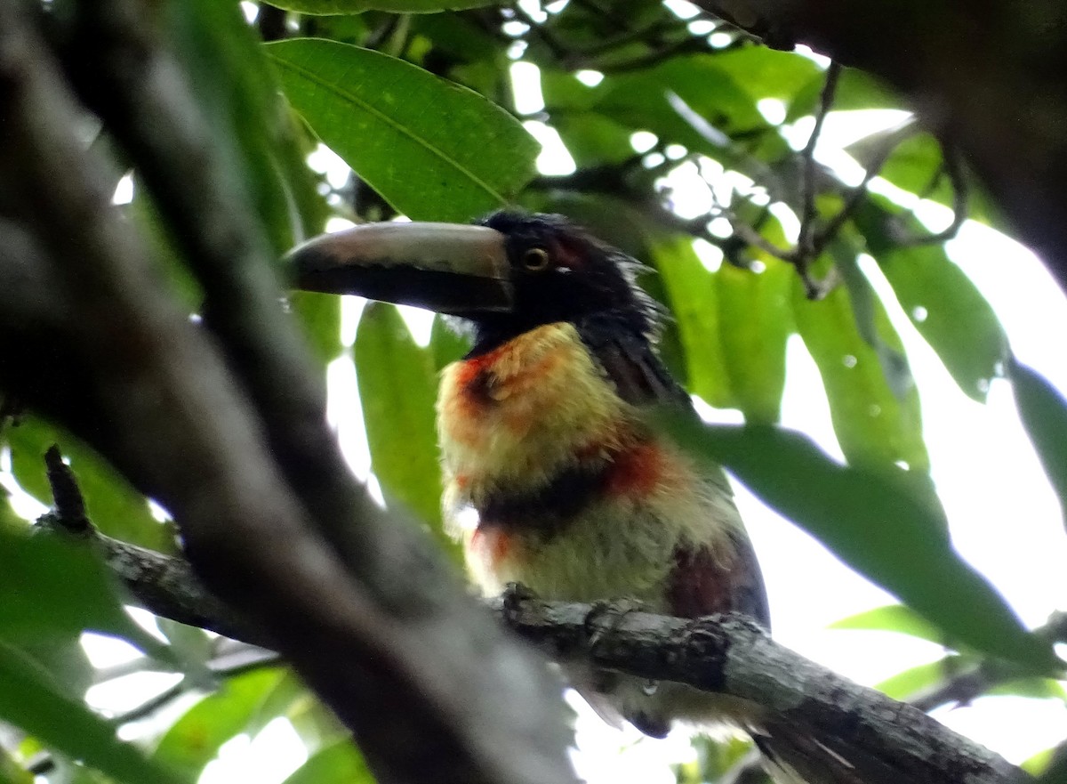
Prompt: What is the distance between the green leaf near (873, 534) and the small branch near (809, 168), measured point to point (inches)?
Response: about 16.9 inches

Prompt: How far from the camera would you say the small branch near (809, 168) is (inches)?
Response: about 37.5 inches

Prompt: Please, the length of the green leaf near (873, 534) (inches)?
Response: about 5.6 inches

